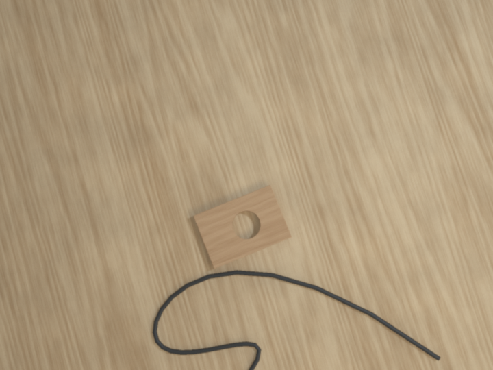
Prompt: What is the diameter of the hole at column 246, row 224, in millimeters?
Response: ~31 mm

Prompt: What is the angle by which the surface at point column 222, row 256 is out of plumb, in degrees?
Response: ~90°

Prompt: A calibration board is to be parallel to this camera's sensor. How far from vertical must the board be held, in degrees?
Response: ~84°

